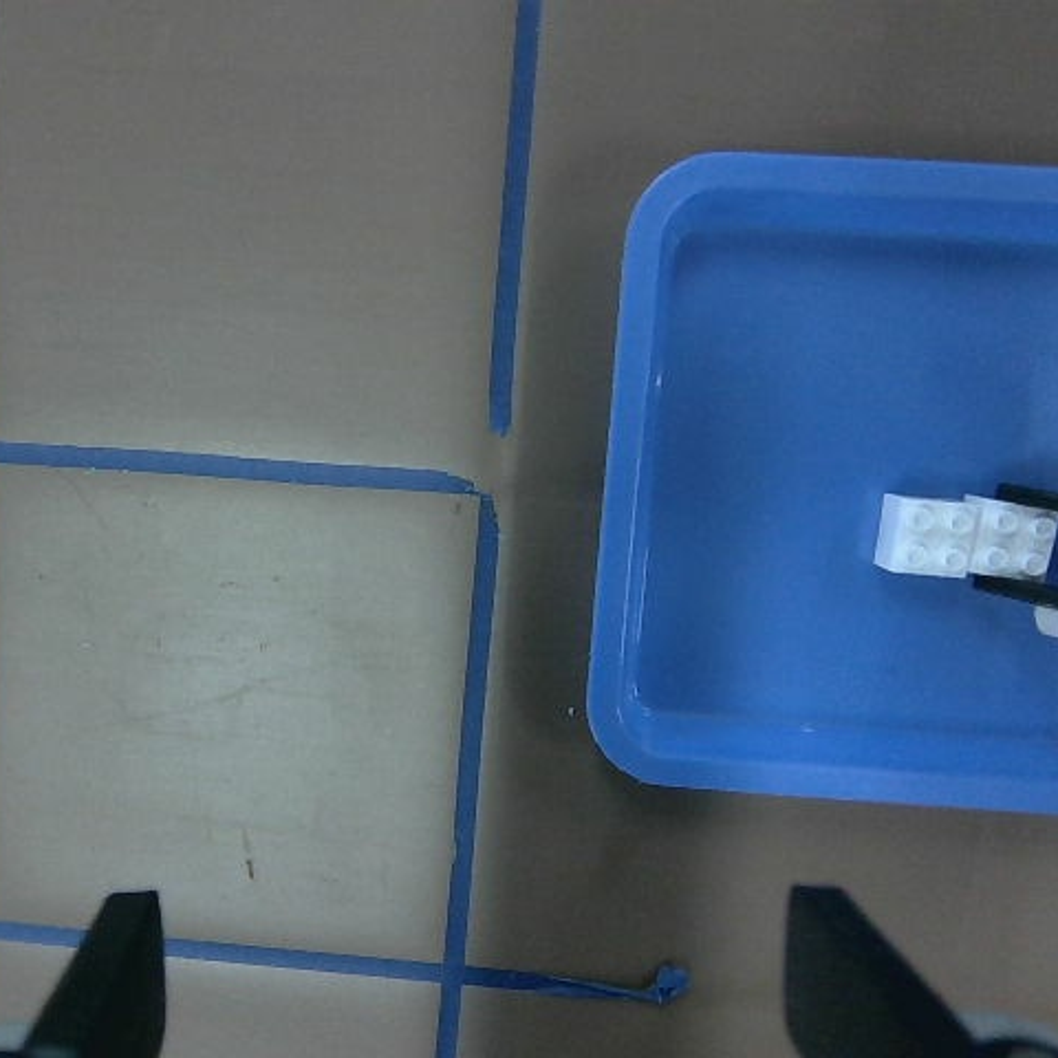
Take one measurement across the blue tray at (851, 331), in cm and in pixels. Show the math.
Actual size ≈ 26.5 cm
Edge pixels: (841, 797), (875, 161)
Size in the image = √((875 − 841)² + (797 − 161)²) = 637 px
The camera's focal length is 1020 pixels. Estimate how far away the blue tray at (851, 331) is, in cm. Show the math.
Depth = focal length × actual size / size in the image = 1020 × 26.5 / 637 = 42.4 cm
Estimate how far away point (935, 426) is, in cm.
44.7
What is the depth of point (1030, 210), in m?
0.41
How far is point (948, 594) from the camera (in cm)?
45.6
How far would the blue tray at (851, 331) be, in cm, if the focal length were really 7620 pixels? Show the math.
Depth = focal length × actual size / size in the image = 7620 × 26.5 / 637 = 317.0 cm
